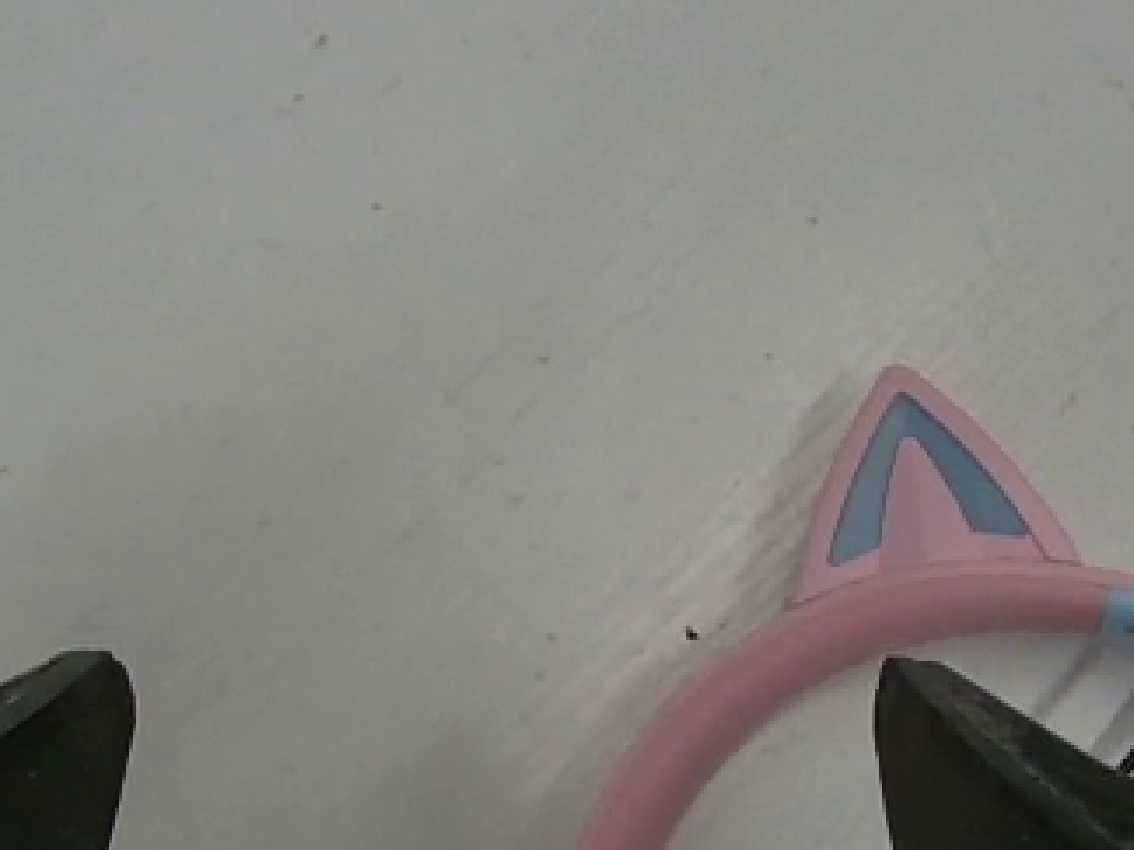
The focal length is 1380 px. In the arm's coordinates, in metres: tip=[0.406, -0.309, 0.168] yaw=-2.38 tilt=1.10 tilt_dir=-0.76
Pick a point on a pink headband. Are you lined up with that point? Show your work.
Pink headband: pixel (673, 767)
Going straight down, the gripper lands at: (602, 761)
Error right in the image: about 0.015 m
Error up in the image: about -0.003 m
Image right, in the arm's axes = (cos(yaw), sin(yaw)) = (cos(-2.38), sin(-2.38)) = (-0.724, -0.690)
Image up, in the arm's axes = (-sin(yaw), cos(yaw)) = (0.690, -0.724)
Move = error right * image right + error up * image up = 0.015 * (-0.724, -0.690) + (-0.003) * (0.690, -0.724) = (-0.013, -0.008) m
Target = tip + move = (0.406, -0.309) + (-0.013, -0.008) = (0.393, -0.317) m
Length of the move = sqrt((-0.013)^2 + (-0.008)^2) = 0.015 m
Lined up (within 0.02 m)? 0.015 < 0.02, so yes
